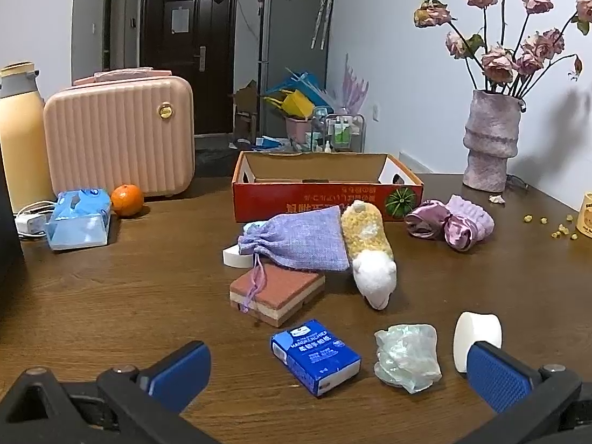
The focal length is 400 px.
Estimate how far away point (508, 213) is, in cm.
81.7
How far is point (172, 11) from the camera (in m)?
3.946
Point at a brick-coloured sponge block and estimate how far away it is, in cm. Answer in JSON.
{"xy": [280, 289], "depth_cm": 44.4}
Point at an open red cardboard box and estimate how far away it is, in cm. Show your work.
Pixel: (326, 195)
Endpoints: (231, 187), (423, 187)
Apparent size = 423 - 231 = 192 px
Physical size ≈ 32.8 cm
Depth = focal length × physical size / apparent size = 400 × 32.8 / 192 = 68.3 cm
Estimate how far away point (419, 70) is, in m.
1.669
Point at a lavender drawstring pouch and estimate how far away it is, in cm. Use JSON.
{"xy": [296, 242], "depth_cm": 47.6}
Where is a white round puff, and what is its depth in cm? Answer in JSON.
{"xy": [471, 327], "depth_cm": 36.8}
